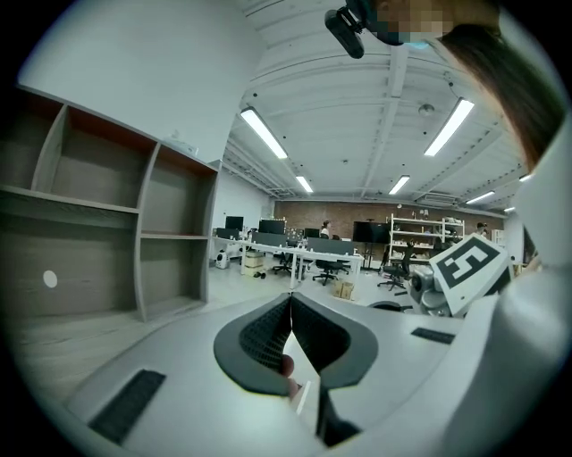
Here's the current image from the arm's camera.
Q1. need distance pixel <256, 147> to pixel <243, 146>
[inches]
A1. 11.2

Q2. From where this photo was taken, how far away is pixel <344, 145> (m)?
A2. 2.365

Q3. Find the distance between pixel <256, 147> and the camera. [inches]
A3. 107.6

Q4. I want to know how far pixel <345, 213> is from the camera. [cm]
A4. 463.5

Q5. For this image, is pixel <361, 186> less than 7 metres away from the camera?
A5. Yes

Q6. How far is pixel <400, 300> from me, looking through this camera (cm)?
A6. 192.4

